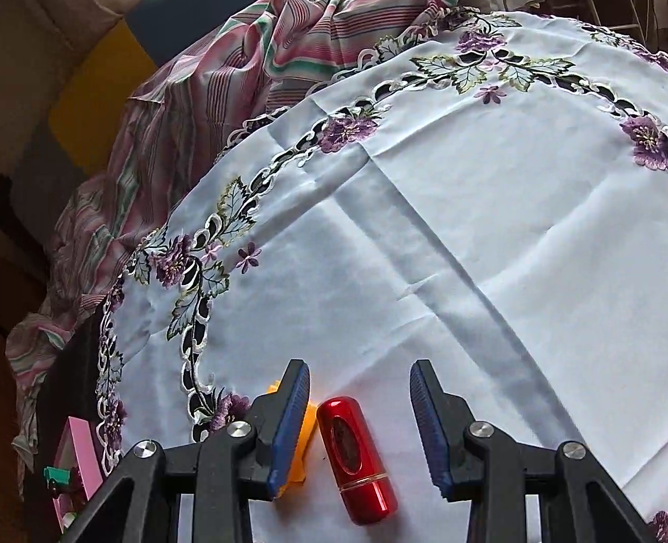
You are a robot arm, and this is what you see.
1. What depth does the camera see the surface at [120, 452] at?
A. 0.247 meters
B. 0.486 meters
A. 0.247 meters
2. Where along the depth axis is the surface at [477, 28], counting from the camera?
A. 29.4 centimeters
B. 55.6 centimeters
A. 29.4 centimeters
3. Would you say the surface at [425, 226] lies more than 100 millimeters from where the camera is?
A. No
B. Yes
B. Yes
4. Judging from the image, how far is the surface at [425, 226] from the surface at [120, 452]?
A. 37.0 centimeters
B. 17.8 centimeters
A. 37.0 centimeters
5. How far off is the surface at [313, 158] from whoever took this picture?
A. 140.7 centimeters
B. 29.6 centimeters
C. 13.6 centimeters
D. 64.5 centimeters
B. 29.6 centimeters
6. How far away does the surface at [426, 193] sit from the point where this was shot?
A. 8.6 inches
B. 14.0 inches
A. 8.6 inches
